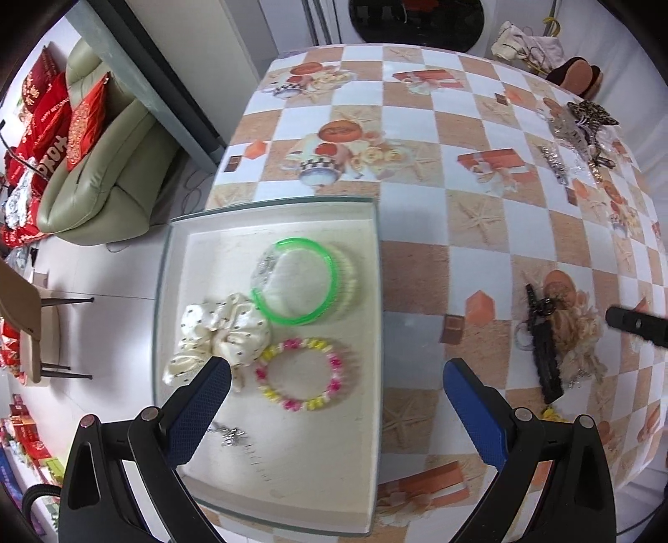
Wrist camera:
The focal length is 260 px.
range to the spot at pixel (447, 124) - 25 cm
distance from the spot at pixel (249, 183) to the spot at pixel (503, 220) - 28 cm
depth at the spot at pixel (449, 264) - 22 cm
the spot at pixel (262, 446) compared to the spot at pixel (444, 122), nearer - The spot at pixel (262, 446)
